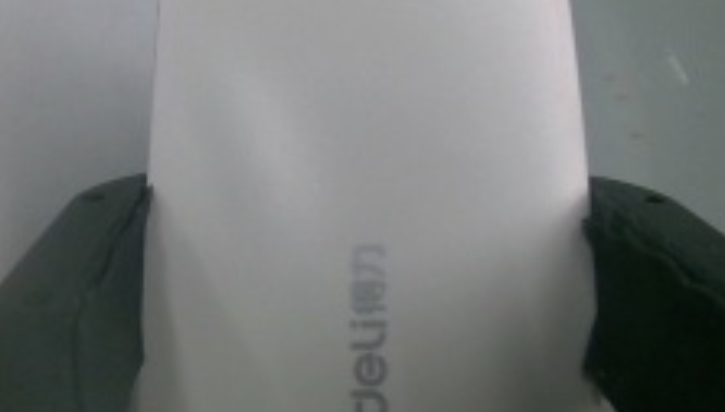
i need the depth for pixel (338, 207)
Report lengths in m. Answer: 0.084
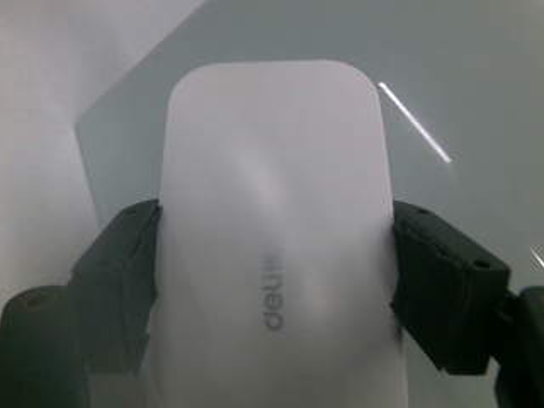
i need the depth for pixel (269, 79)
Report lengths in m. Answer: 0.101
